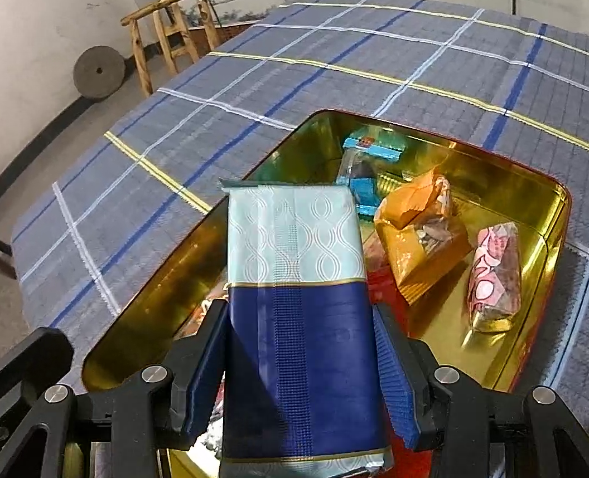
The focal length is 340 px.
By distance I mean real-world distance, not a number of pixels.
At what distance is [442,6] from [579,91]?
285 mm

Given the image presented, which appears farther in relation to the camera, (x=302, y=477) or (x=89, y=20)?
(x=89, y=20)

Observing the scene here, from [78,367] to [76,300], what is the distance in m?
0.066

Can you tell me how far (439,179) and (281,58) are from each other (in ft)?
1.120

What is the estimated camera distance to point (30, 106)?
2.072 m

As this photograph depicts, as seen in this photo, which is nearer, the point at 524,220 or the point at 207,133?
the point at 524,220

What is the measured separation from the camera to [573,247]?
166 millimetres

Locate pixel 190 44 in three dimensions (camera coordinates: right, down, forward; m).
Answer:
(-0.406, -0.743, 1.130)

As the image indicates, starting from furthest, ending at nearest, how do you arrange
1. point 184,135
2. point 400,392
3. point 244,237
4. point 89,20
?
point 89,20
point 184,135
point 244,237
point 400,392

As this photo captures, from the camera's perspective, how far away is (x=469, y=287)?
0.160 meters

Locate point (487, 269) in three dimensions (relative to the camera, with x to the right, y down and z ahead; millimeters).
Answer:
(93, 16, 148)

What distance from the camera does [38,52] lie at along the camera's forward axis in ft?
6.160

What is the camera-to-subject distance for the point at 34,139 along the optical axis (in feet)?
7.309

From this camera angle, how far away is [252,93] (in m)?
0.368

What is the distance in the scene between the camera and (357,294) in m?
0.117

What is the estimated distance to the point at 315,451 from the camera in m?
0.089

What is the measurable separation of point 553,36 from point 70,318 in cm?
64.4

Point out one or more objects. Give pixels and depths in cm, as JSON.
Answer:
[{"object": "grey-blue plaid cloth", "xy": [437, 65], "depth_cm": 31.2}, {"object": "red outer wall", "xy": [568, 215], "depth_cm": 12.9}, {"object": "orange crinkly pouch", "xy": [420, 238], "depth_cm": 14.5}, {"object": "pink-and-white wrapped candy", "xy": [492, 277], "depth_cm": 14.4}]
